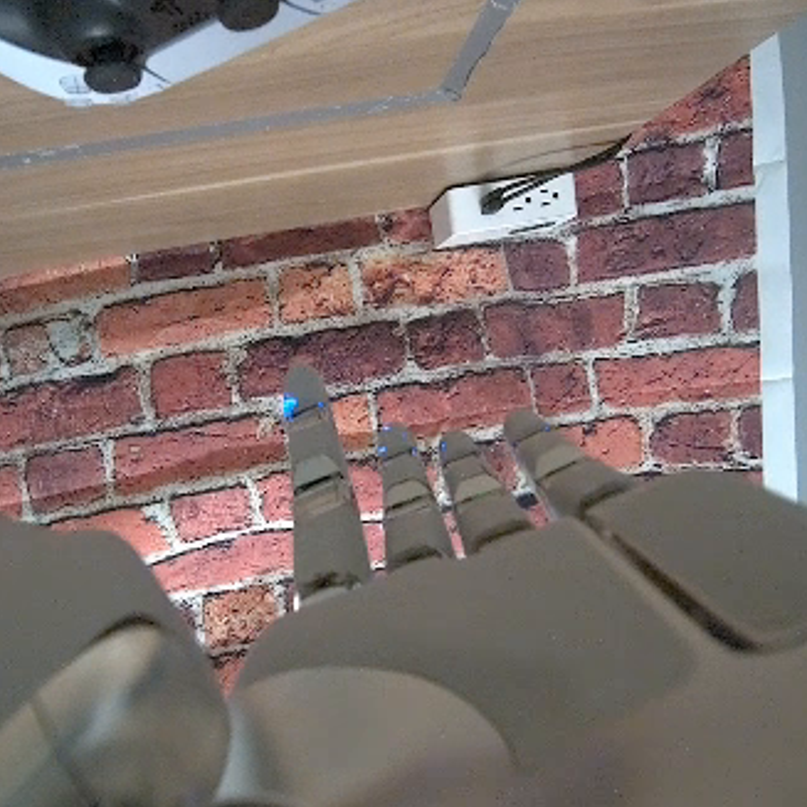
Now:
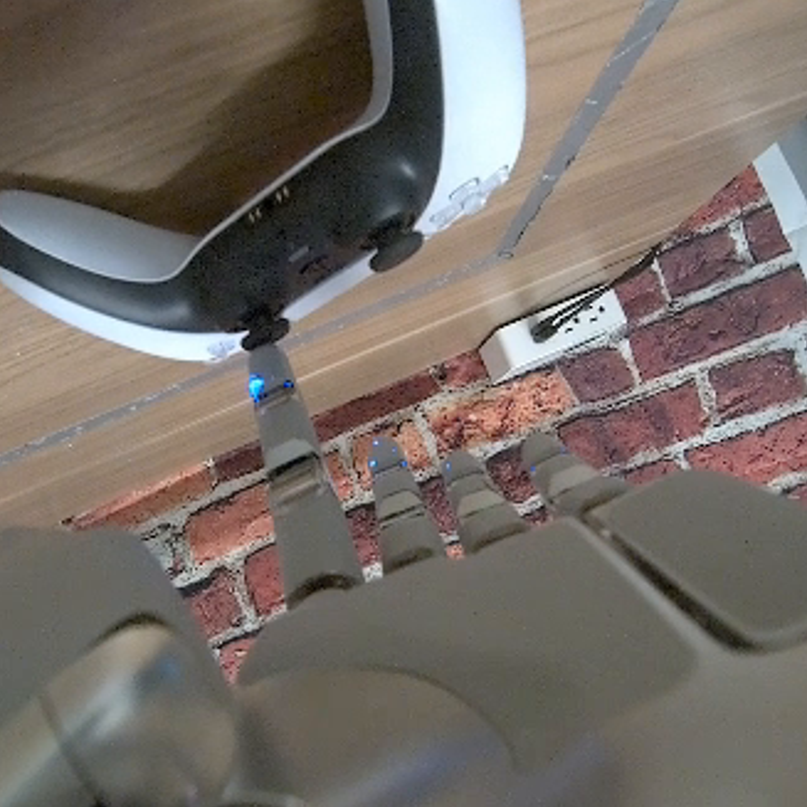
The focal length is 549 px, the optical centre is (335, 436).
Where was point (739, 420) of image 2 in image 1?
[651, 342]
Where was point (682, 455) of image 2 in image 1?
[591, 363]
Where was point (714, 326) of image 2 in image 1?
[658, 244]
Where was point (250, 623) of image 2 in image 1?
[149, 426]
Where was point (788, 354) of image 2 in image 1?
[714, 288]
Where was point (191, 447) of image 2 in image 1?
[107, 233]
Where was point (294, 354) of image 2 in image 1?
[220, 147]
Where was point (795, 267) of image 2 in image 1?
[750, 203]
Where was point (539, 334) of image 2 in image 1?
[487, 204]
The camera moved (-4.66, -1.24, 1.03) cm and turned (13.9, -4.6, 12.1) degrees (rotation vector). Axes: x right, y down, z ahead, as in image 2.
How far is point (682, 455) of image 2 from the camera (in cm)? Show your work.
Match in image 1: (591, 363)
Lens distortion: small
With the camera's turn undone = (591, 363) rotated by (-13.9, 4.6, -12.1) degrees = (635, 437)
Shift in x = 635 - 682 = -47 px
Pixels from centre = 635 - 335 = 300 px
Depth = (focal length * move right - pixels from centre * move ahead) / shift = (549 * (-4.66) - 300 * 1.03) / (-47) = (-2558.34 - 309) / (-47) = -2867.34 / (-47) = 61.0 cm
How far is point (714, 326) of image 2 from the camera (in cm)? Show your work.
Match in image 1: (658, 244)
Lens distortion: small, but non-square pixels can throw off triangulation
Depth by eye ≈ 62.1 cm
